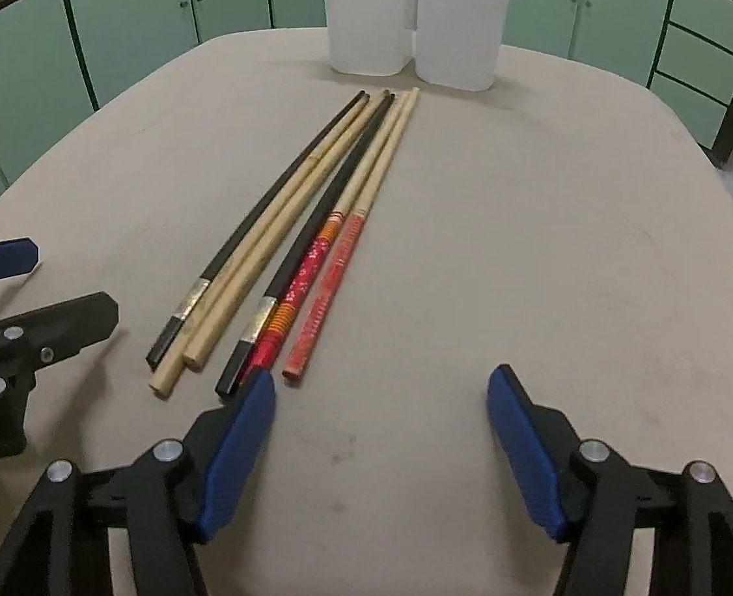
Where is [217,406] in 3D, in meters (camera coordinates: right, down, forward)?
(-0.050, 0.036, 0.124)

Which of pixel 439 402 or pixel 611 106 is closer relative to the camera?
pixel 439 402

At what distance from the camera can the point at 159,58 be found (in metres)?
1.164

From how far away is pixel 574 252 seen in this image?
6.47 inches

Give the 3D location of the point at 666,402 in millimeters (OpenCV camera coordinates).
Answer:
(112, 42, 115)

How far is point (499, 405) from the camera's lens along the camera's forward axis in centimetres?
10.6

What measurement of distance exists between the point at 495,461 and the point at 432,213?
0.114 m

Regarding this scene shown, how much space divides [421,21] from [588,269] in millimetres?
223

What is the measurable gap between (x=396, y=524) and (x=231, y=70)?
15.35 inches

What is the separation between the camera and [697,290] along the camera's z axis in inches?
5.80

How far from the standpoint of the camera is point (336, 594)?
0.287 feet

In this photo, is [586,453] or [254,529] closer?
[586,453]

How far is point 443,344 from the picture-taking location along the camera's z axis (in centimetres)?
13.8

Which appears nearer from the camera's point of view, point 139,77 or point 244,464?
point 244,464

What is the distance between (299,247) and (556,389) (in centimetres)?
11.4

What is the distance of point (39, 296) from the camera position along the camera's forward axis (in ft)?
0.506

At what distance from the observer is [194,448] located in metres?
0.077

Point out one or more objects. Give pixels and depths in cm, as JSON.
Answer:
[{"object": "table", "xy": [575, 240], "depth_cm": 16.9}]
